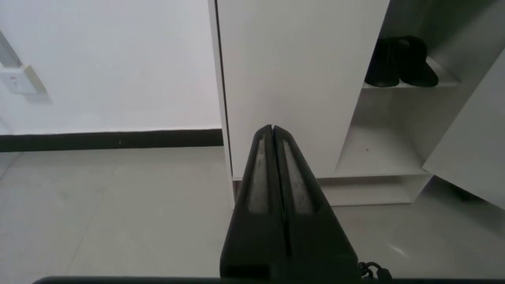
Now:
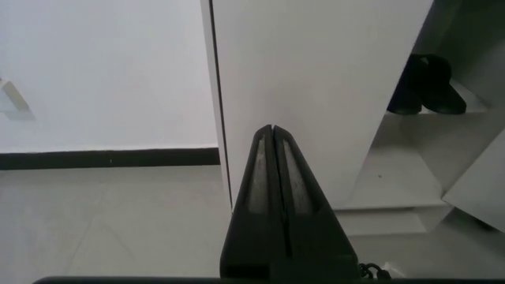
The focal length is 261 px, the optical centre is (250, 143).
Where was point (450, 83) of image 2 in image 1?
[426, 60]
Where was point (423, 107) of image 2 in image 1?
[400, 81]
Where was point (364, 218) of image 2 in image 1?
[354, 189]
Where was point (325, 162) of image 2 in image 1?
[314, 128]
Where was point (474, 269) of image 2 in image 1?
[451, 231]
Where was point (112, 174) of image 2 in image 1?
[121, 154]
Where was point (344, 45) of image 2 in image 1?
[325, 20]
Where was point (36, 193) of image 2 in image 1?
[52, 171]
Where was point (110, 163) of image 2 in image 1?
[120, 144]
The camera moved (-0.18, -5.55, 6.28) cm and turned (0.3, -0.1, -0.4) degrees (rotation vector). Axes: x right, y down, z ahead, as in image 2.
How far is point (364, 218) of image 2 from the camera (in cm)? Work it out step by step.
Match in image 1: (354, 189)
Lens distortion: small
With the camera's turn undone = (354, 189) rotated by (-0.3, 0.1, 0.4) degrees = (354, 191)
Disparity in y = 191 - 218 = -27 px
Pixels from centre = 191 - 143 = 48 px
Depth = (focal length * move down - pixels from centre * move ahead) / disparity = (261 * (-5.55) - 48 * 6.28) / (-27) = (-1448.55 - 301.44) / (-27) = -1749.99 / (-27) = 64.8 cm
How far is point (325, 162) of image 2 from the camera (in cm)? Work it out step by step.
Match in image 1: (314, 128)
Lens distortion: small
With the camera's turn undone = (314, 128) rotated by (-0.3, 0.1, 0.4) degrees = (315, 130)
Disparity in y = 130 - 162 = -32 px
Pixels from centre = 130 - 143 = -13 px
Depth = (focal length * move down - pixels from centre * move ahead) / disparity = (261 * (-5.55) - (-13) * 6.28) / (-32) = (-1448.55 - (-81.64)) / (-32) = -1366.91 / (-32) = 42.7 cm
